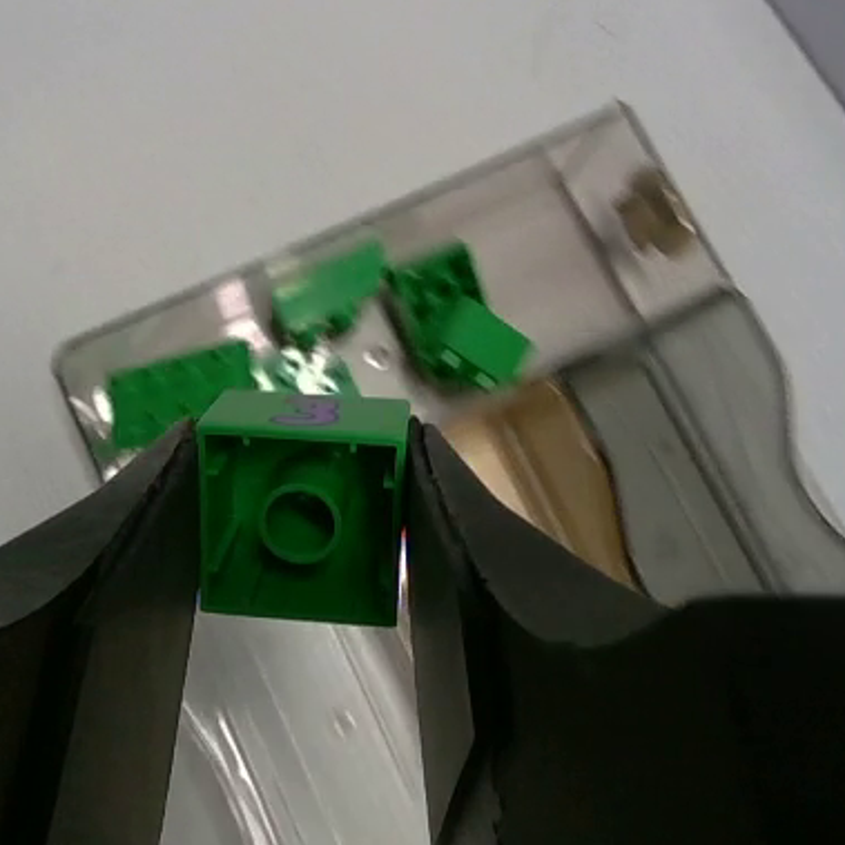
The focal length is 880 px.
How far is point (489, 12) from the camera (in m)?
0.41
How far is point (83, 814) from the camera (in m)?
0.08
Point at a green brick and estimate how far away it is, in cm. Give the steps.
Location: (315, 299)
Endpoints: (275, 320), (382, 276)
Span in pixels = √((382 - 275)² + (320 - 276)²) = 116 px
Actual span ≈ 4.4 cm
Depth = focal length × actual span / span in pixels = 880 × 4.4 / 116 = 33.4 cm
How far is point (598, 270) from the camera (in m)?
0.38
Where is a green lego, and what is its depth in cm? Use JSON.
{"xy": [302, 471], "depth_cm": 13.0}
